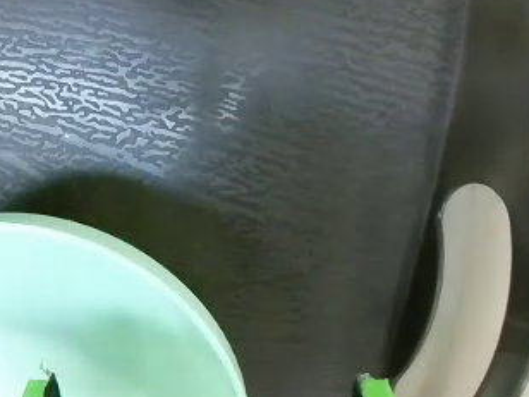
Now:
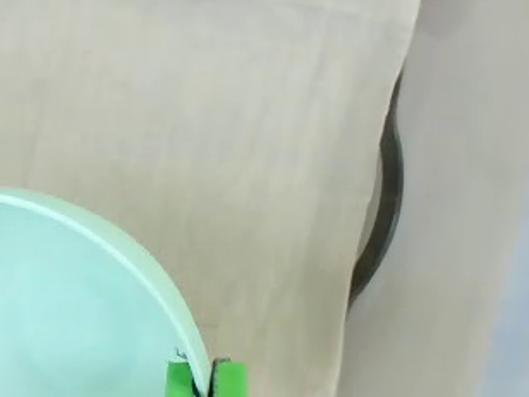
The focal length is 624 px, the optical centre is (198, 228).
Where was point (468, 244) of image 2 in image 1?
out of view
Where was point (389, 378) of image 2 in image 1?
out of view
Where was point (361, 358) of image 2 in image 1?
out of view
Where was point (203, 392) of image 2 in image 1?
on the gripper
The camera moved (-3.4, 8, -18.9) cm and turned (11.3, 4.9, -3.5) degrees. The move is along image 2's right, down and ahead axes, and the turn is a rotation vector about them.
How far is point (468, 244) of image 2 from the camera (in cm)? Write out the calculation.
In image 1: out of view, so can't triangulate
Depth ≈ 38.8 cm
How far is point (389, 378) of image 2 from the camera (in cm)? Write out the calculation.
In image 1: out of view, so can't triangulate
Depth ≈ 39.4 cm
